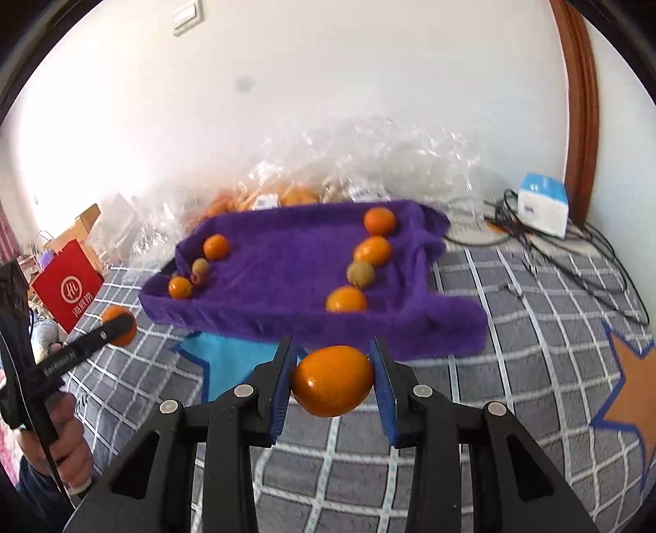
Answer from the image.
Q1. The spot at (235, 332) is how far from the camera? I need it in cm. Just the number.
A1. 22.2

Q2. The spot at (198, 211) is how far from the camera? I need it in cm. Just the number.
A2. 42.4

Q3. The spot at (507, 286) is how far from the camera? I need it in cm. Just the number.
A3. 21.2

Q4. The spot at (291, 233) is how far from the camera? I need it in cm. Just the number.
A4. 36.1

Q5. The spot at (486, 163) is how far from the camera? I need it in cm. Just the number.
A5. 38.8

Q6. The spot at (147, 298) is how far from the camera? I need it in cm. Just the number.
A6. 24.2

